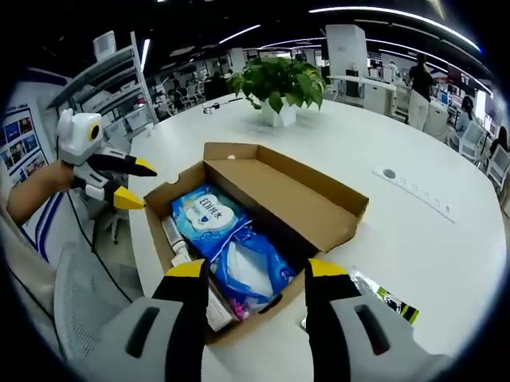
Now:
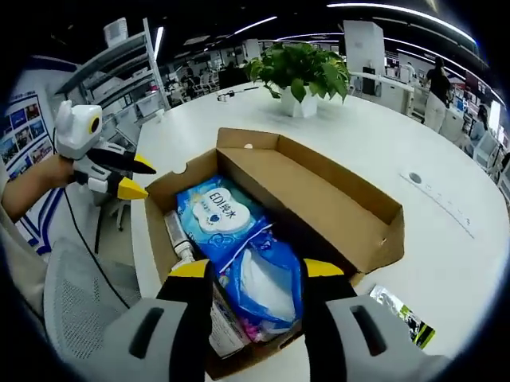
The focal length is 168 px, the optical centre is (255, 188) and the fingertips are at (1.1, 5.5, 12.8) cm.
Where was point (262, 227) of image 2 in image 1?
[243, 223]
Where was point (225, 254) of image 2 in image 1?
[215, 246]
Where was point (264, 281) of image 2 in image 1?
[247, 266]
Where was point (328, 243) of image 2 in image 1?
[297, 232]
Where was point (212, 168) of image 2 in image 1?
[200, 178]
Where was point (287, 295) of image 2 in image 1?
[265, 275]
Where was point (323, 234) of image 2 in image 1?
[293, 226]
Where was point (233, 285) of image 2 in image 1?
[222, 270]
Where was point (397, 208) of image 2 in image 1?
[364, 201]
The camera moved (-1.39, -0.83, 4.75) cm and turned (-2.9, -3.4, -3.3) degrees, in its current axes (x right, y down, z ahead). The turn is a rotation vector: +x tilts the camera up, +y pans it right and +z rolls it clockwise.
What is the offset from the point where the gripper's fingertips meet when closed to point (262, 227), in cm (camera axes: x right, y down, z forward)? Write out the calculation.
Same point in image 1: (243, 223)
Lens distortion: small
Corrected for the turn = (243, 223) rotated by (2.9, 3.4, 3.3) degrees = (251, 214)
Parallax in y = 214 - 227 = -13 px
Pixels from centre = 214 - 188 = 26 px
Depth = (focal length * move down - pixels from centre * move ahead) / parallax = (168 * (-0.83) - 26 * 4.75) / (-13) = (-139.44 - 123.5) / (-13) = -262.94 / (-13) = 20.2 cm
Right of the camera = (x - centre x) * depth / focal length = (262 - 255) * 20.2 / 168 = 0.8 cm
Down from the camera = (y - centre y) * depth / focal length = (227 - 188) * 20.2 / 168 = 4.7 cm
Offset = (right, down, depth) - fingertips = (0.8, 4.7, 20.2) - (1.1, 5.5, 12.8) = (-0.3, -0.8, 7.4) cm
Between the fingers? no
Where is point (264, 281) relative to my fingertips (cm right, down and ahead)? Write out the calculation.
Same point in image 1: (247, 266)
Lens distortion: too large to triangulate
Estimated depth ~ 15.4 cm
Right of the camera ~ 0.9 cm
Down from the camera ~ 9.6 cm
Offset = (right, down, depth) - fingertips = (0.9, 9.6, 15.4) - (1.1, 5.5, 12.8) = (-0.2, 4.1, 2.6) cm
Between the fingers? no
